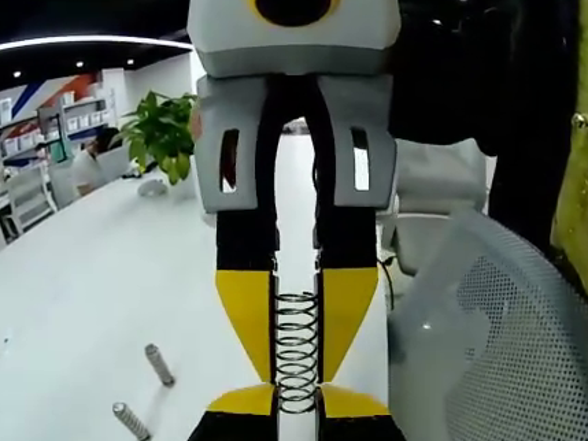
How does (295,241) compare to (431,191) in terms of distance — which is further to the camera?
(431,191)

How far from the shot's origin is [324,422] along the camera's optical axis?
0.070 m

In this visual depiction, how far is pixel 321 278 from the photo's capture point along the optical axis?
10.2 centimetres

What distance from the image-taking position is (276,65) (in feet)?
0.343

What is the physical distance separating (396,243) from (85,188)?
1.785 metres

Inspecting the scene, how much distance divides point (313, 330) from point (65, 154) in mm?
4456

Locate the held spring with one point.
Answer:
[296, 329]

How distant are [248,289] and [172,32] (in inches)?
238.14

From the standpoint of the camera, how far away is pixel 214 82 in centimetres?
11.1

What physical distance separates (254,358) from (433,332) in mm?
227

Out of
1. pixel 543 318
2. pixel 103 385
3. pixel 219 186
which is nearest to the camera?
pixel 219 186

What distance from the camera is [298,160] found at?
1178mm

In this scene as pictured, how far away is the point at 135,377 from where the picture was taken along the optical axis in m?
0.260

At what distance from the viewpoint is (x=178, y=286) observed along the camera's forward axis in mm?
425

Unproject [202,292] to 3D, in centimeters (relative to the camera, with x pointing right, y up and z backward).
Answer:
(-13.8, -10.5, -40.9)

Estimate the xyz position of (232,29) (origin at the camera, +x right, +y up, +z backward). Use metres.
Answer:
(-0.021, 0.067, -0.083)

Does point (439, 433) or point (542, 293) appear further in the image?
point (439, 433)

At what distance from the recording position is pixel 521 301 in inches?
6.52
